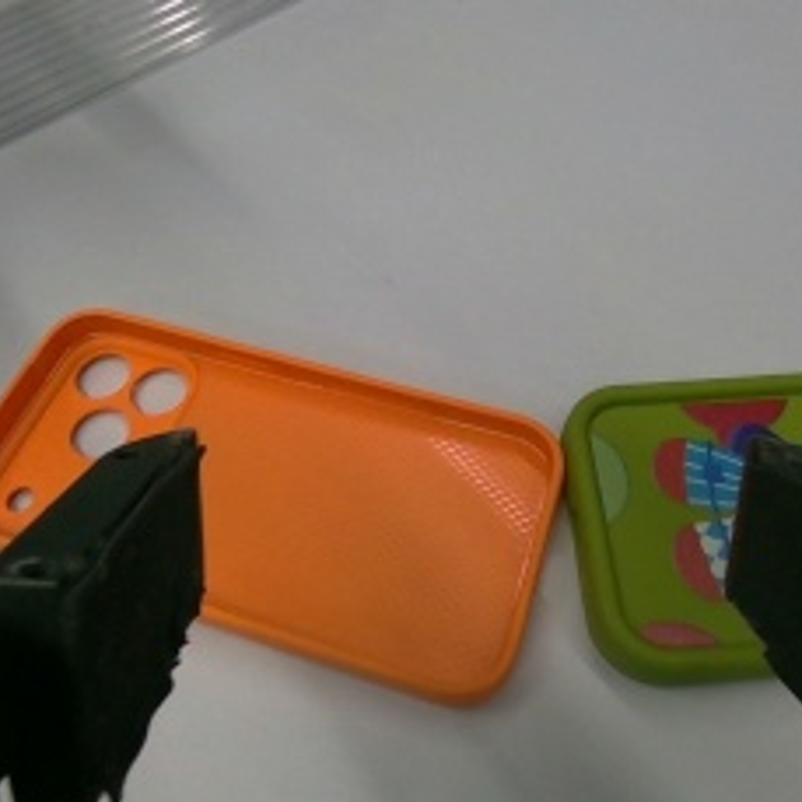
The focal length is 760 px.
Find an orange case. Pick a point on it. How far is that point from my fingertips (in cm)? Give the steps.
Where the fingertips would meet: at (452, 464), depth ~ 11.2 cm
Orange case: at (383, 485), depth ~ 20.2 cm
Ahead = object depth - fingertip depth = 20.2 - 11.2 = 9.0 cm
Right of the fingertips ~ -1.1 cm
Down from the fingertips ~ 1.1 cm
Total distance = sqrt(ahead**2 + right**2 + down**2) = sqrt(9.0**2 + (-1.1)**2 + 1.1**2) = 9.1 cm
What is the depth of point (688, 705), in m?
0.17
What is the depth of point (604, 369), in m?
0.22
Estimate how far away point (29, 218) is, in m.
0.28
